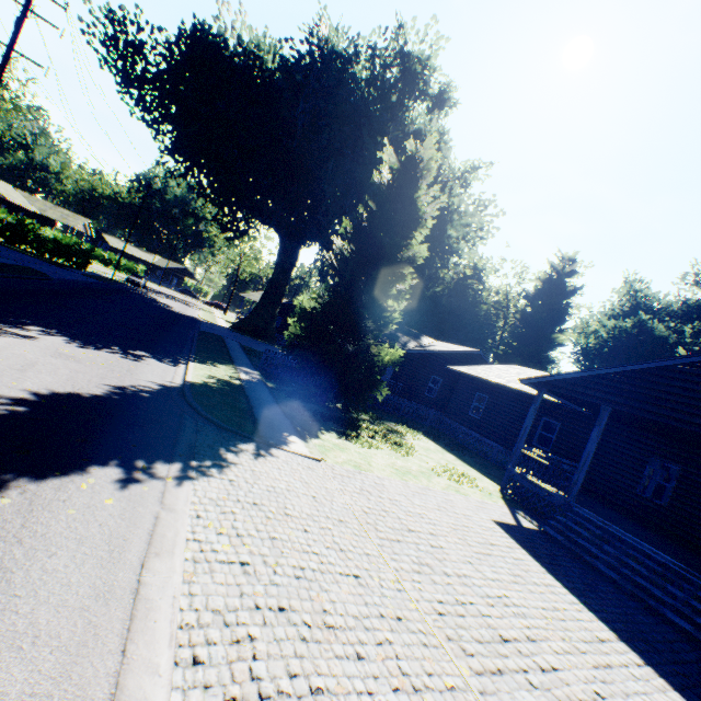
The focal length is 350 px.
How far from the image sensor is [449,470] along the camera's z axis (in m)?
14.0

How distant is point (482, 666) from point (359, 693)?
199cm

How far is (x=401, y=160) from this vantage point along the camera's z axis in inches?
647

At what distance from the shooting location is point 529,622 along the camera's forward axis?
224 inches

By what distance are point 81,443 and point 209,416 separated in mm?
3357

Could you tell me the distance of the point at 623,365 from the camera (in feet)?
36.8

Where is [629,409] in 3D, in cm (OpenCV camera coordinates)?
(890, 187, 1120)

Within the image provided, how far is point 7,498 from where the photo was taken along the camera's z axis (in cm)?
392

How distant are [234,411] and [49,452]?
5220 millimetres

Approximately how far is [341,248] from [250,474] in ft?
41.8

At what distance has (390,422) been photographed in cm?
2027

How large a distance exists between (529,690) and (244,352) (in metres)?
22.4

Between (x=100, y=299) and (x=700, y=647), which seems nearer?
(x=700, y=647)

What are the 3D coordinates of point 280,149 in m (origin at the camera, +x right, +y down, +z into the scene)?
(-6.54, -18.91, 32.97)

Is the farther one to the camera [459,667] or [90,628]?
[459,667]

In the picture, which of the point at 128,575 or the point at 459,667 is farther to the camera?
the point at 459,667

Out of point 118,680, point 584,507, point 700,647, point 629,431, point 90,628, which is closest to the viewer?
point 118,680

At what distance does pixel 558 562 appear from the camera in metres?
8.85

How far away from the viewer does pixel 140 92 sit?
30656mm

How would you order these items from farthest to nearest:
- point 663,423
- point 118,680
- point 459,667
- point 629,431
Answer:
point 629,431 > point 663,423 > point 459,667 > point 118,680

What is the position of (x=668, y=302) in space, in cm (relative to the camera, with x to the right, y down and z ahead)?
(5016, -751, 5525)

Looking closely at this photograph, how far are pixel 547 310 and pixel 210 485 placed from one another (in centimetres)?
4649

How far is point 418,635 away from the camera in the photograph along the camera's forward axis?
14.4 feet
